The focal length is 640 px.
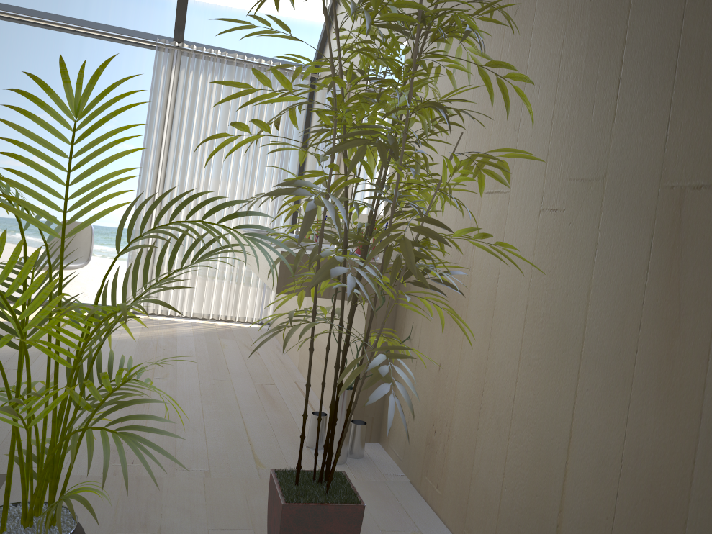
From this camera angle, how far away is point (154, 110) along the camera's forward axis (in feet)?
15.5

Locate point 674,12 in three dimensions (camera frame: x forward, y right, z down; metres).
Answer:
(1.33, 0.68, -0.54)

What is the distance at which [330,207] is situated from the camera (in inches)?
48.7

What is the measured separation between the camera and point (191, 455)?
2391 millimetres

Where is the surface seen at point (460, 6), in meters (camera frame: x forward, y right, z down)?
(2.44, 0.41, -1.02)

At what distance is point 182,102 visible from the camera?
483cm

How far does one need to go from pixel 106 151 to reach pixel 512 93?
13901 mm

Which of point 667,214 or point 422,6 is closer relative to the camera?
point 422,6

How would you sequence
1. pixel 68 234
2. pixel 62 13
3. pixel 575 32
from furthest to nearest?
1. pixel 62 13
2. pixel 575 32
3. pixel 68 234

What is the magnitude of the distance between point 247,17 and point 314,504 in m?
14.8

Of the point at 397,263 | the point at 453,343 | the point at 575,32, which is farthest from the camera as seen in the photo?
the point at 453,343

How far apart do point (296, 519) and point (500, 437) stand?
0.65m

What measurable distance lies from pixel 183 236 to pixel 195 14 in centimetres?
1453

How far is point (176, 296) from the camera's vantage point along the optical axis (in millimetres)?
4923

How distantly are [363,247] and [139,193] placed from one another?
3630 millimetres

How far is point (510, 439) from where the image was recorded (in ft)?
5.88

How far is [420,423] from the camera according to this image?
240 cm

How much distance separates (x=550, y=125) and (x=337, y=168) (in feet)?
2.25

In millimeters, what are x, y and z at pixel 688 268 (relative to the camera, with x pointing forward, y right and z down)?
(1237, 646, 2)

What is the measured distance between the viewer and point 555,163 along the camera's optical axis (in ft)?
5.61

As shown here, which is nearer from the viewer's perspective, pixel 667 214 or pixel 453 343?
pixel 667 214

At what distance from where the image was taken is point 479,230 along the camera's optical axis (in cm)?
210

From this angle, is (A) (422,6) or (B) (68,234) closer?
(A) (422,6)
